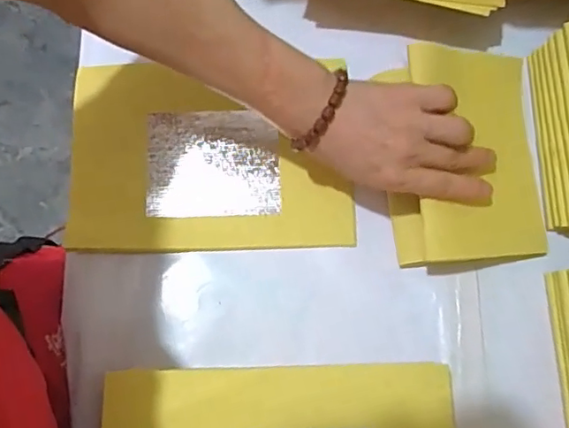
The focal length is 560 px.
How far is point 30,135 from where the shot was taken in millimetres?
1383

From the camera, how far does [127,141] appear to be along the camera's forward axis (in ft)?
1.493

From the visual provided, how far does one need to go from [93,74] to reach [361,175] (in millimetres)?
243

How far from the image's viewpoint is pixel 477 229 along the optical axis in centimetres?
43.2

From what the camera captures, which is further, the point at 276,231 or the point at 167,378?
the point at 276,231

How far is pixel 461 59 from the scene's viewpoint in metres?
0.443

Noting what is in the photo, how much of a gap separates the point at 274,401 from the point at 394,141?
18.9cm

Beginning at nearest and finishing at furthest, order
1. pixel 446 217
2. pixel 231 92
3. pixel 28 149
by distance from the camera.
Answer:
pixel 231 92, pixel 446 217, pixel 28 149

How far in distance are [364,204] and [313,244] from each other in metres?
0.054

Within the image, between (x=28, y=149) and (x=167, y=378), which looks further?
(x=28, y=149)

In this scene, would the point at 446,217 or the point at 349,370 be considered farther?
the point at 446,217

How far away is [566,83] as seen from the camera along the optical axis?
17.40 inches

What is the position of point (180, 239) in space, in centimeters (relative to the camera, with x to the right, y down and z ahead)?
(-8.2, 2.0, 44.0)

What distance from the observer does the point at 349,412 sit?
14.48 inches

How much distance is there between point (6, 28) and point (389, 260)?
1.390m

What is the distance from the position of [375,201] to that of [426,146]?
8.6cm

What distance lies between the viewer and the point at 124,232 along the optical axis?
438 mm

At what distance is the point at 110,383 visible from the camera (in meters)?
0.364

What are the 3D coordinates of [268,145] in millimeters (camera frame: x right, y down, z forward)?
(-14, -57, 464)

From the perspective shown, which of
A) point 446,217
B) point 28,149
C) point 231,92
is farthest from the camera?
point 28,149

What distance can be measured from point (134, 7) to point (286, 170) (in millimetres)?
190

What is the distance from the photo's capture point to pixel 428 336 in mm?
427

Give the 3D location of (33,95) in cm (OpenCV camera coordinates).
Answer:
(-64.1, -30.3, 142.8)
